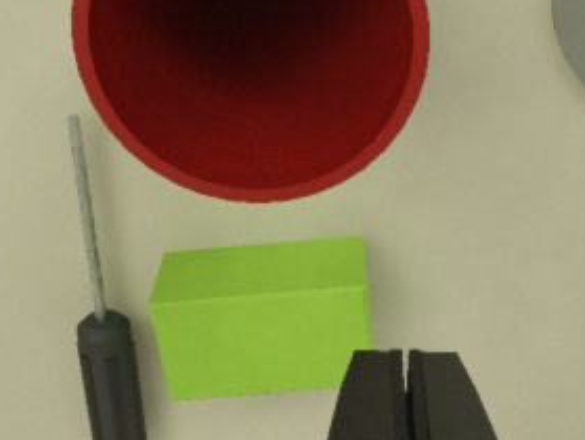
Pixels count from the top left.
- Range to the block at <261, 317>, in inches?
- Its depth is about 11.6 inches.
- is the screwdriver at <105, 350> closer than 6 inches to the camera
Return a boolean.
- false
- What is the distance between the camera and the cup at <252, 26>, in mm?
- It's about 251 millimeters away.
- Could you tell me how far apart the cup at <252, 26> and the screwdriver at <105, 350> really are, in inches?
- The distance is about 5.2 inches.
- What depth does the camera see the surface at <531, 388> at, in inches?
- The depth is 13.7 inches.
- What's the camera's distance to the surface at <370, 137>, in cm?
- Around 18.0 centimeters.
